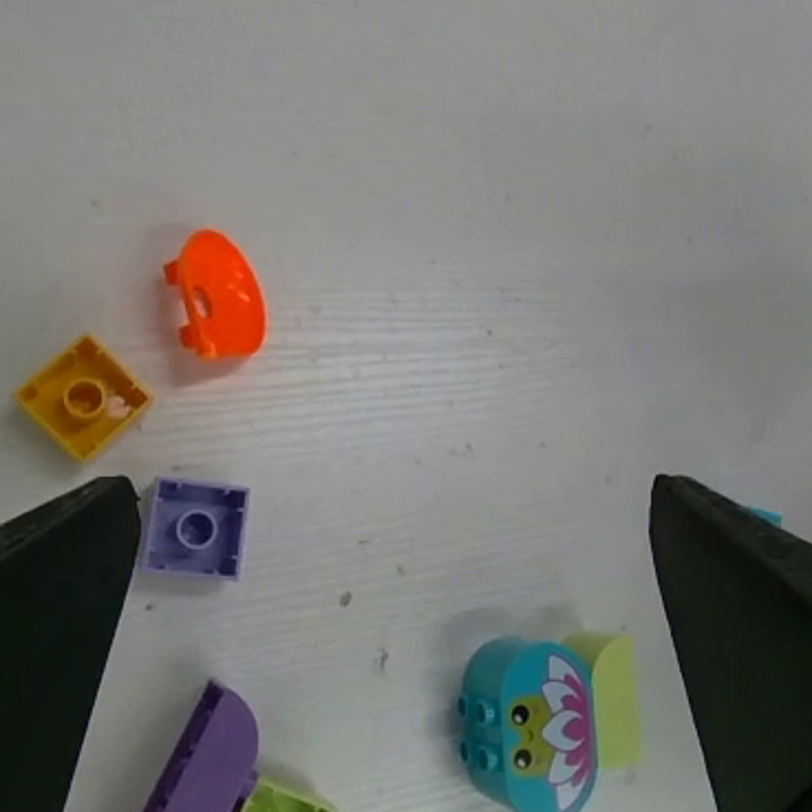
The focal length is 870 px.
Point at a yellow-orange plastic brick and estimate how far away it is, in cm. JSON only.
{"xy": [84, 398], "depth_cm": 28.8}
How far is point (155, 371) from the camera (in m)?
0.31
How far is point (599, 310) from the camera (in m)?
0.39
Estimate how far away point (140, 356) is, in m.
0.31
